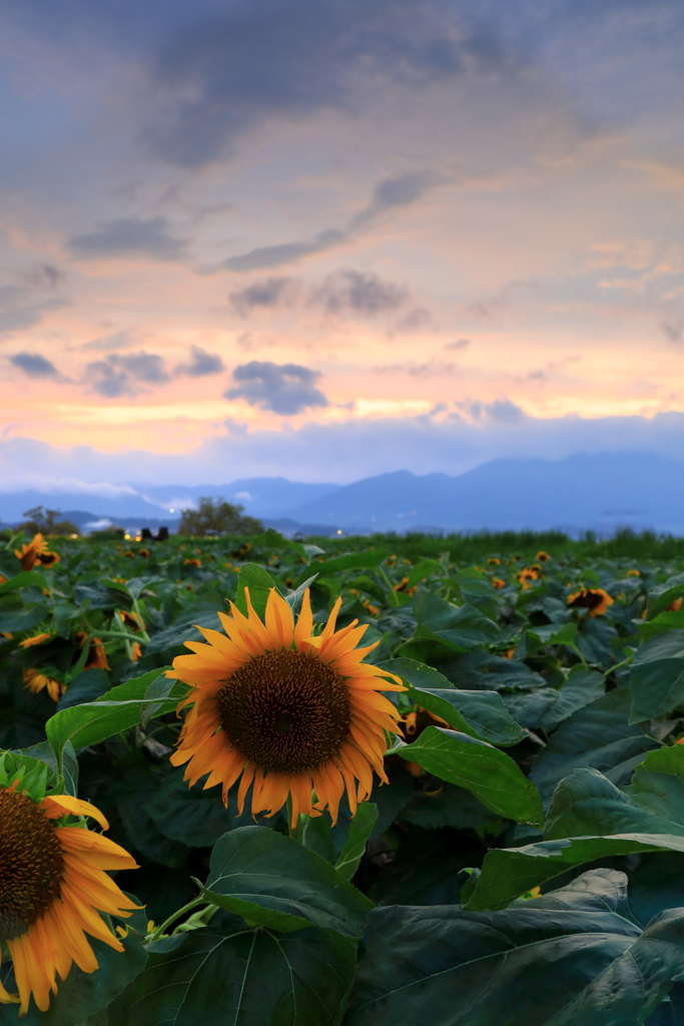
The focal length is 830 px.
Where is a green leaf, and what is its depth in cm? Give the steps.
Position in the image: (284, 881)
Endpoints: (214, 850), (367, 915)
Apparent span = sqrt((367 - 214)**2 + (915 - 850)**2) = 166 px
Physical span ~ 11.7 cm
Distance from the camera = focal length * physical span / apparent span = 830 * 11.7 / 166 = 58.5 cm
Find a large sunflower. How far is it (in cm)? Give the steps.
Position in the image: (285, 711)
Endpoints: (178, 655), (386, 777)
Apparent span = sqrt((386 - 178)**2 + (777 - 655)**2) = 241 px
Physical span ~ 18.6 cm
Distance from the camera = focal length * physical span / apparent span = 830 * 18.6 / 241 = 64.1 cm
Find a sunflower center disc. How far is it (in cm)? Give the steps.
Position in the image: (285, 711)
Endpoints: (218, 702), (351, 718)
Apparent span = sqrt((351 - 218)**2 + (718 - 702)**2) = 134 px
Physical span ~ 10.3 cm
Distance from the camera = focal length * physical span / apparent span = 830 * 10.3 / 134 = 63.8 cm
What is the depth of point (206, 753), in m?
0.655
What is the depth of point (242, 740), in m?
0.646
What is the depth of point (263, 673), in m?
0.635
